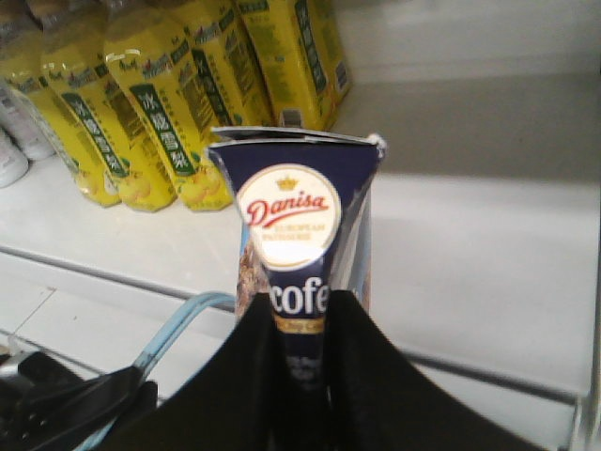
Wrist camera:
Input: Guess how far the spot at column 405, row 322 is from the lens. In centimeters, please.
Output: 30.5 cm
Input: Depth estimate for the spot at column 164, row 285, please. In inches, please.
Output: 15.8 in
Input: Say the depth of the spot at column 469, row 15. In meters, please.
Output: 0.480 m
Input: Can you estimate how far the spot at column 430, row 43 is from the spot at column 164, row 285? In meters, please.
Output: 0.379 m
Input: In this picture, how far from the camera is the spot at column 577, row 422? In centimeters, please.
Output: 24.5 cm
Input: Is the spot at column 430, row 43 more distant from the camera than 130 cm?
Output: No
